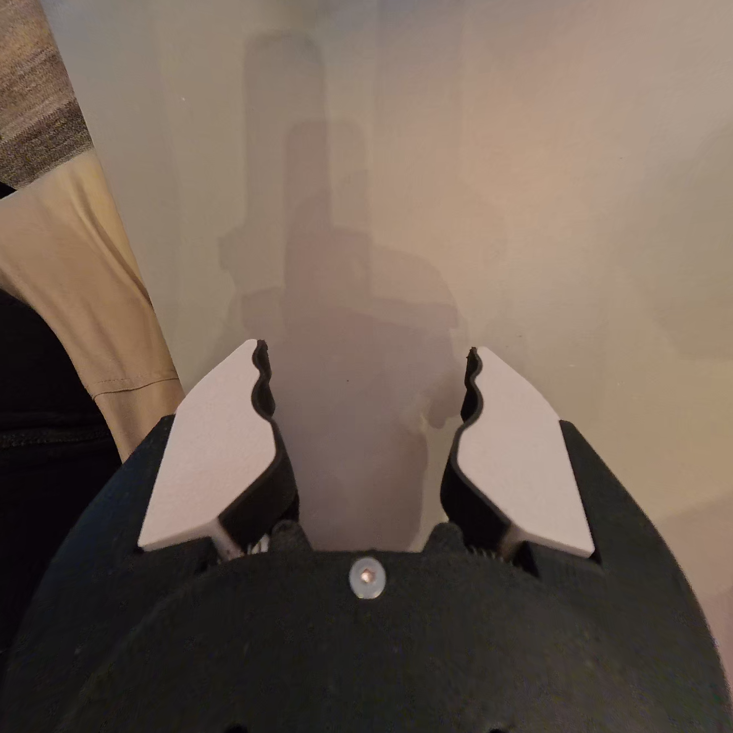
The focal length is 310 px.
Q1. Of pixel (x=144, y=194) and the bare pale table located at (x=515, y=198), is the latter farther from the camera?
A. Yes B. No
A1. B. No

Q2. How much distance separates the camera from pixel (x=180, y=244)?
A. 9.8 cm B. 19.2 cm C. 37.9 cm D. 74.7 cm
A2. B. 19.2 cm

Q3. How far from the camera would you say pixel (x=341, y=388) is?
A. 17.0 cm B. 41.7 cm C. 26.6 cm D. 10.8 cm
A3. A. 17.0 cm

